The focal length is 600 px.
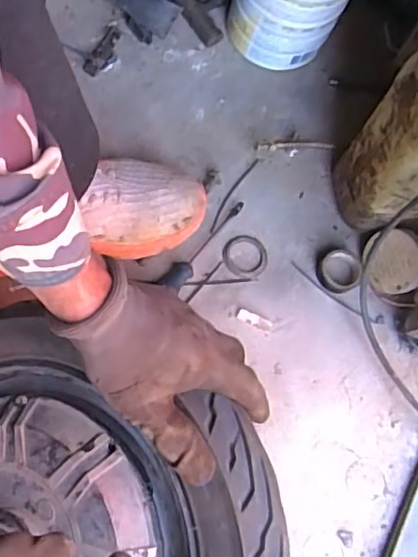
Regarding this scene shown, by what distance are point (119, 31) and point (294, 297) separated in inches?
15.20

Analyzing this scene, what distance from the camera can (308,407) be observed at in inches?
25.51

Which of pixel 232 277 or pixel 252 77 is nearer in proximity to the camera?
pixel 232 277

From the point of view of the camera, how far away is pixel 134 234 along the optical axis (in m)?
0.612

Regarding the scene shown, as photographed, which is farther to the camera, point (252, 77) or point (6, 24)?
point (252, 77)

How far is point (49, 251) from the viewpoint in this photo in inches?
13.04

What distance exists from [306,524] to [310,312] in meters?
0.216

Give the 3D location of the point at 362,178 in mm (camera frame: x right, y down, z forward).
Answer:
(153, -103, 645)

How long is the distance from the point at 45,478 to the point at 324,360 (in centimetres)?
34.6

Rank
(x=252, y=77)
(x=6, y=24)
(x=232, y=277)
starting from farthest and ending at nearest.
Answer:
(x=252, y=77) → (x=232, y=277) → (x=6, y=24)

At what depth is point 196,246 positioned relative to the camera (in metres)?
0.671

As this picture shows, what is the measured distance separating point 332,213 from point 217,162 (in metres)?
0.144

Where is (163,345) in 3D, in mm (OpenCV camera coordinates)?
(-30, 42, 378)

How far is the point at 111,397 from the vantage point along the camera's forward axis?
37.3cm

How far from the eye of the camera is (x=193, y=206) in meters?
0.629

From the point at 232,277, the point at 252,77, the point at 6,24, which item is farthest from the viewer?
the point at 252,77

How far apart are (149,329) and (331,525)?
14.22 inches

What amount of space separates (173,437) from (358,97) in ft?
1.747

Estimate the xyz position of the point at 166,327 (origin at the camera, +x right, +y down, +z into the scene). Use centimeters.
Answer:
(-3.0, 3.2, 38.7)

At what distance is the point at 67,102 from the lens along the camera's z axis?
49.7 cm

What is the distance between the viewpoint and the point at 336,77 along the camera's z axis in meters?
0.758

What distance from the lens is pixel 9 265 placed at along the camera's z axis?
336 mm
